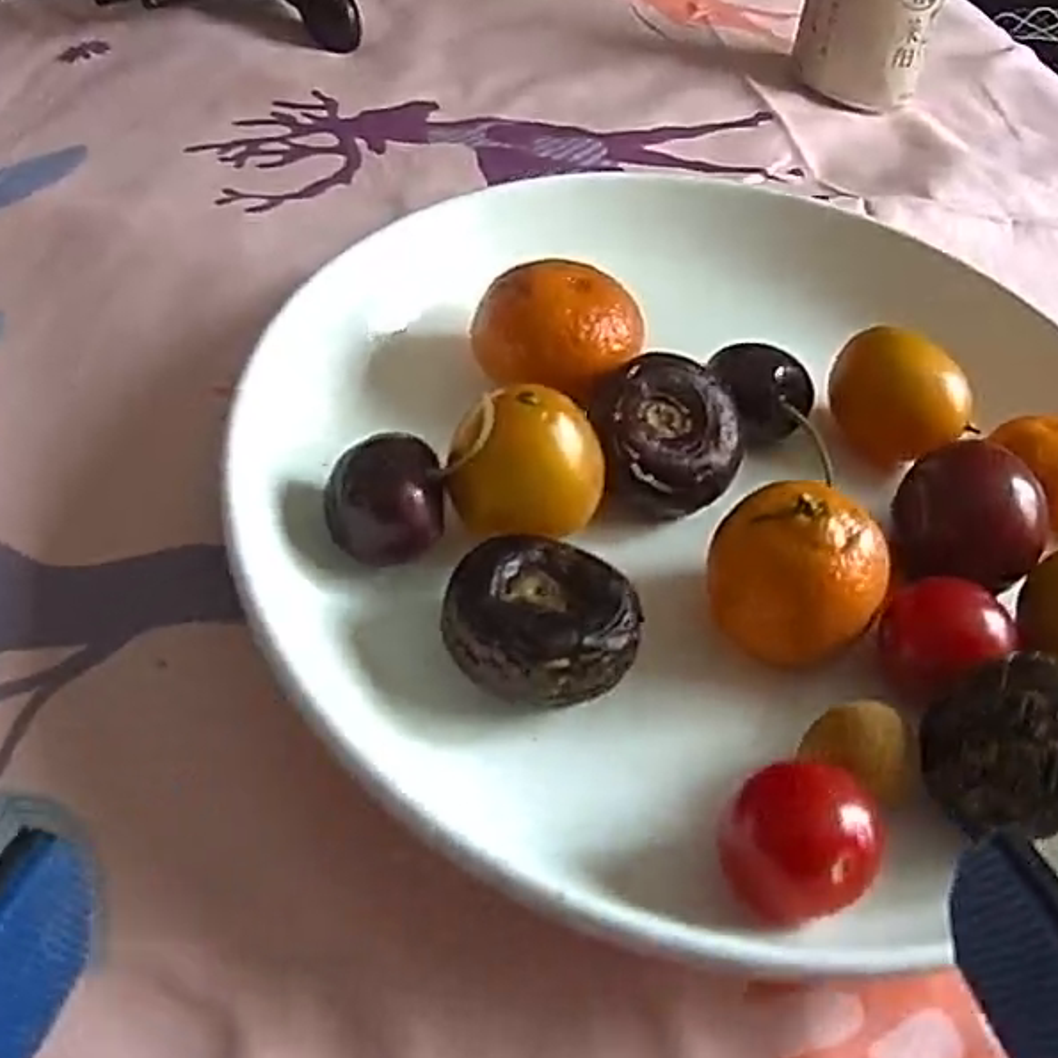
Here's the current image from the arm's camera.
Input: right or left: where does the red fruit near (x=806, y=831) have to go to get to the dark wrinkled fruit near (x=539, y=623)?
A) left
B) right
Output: A
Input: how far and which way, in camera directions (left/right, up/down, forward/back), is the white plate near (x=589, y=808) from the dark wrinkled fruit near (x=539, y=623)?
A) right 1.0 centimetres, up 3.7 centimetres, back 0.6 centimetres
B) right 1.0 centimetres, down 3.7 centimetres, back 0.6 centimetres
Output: B
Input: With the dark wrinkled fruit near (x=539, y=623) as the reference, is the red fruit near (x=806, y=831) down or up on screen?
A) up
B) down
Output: B
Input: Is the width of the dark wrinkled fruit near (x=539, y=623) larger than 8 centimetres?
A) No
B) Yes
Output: A
